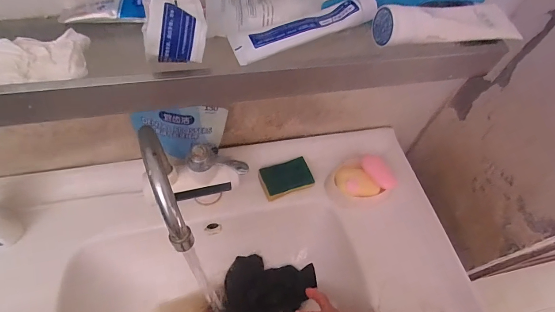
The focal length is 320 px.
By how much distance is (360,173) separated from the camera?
59.9 cm

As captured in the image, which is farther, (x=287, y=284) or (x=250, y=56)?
(x=287, y=284)

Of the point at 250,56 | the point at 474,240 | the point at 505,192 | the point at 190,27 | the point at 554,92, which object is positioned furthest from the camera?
the point at 474,240

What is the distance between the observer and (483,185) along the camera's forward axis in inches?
22.84

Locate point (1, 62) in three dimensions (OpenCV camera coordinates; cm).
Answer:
(-25.2, -8.5, 28.8)

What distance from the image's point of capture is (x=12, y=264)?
0.518m

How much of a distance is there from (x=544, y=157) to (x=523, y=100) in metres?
0.091

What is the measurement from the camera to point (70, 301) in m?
0.501

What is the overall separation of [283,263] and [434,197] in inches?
14.23

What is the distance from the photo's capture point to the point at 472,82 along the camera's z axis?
56.5cm

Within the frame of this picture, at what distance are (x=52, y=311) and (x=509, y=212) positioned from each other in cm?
75.3

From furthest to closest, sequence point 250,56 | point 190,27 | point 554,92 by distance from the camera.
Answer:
point 554,92
point 250,56
point 190,27

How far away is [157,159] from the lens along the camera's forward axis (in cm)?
32.4

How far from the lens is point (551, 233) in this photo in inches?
18.26

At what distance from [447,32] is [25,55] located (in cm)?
42.2

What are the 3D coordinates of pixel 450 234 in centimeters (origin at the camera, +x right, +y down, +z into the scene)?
(36.8, 16.6, 67.5)

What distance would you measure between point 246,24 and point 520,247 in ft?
1.818

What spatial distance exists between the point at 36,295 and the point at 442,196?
0.764 m

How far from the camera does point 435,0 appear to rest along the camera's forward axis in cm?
40.2

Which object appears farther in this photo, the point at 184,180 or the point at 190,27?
the point at 184,180

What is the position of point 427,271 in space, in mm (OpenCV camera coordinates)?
(267, 205, 569)

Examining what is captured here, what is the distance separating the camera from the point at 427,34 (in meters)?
0.332

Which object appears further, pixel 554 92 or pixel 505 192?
pixel 505 192
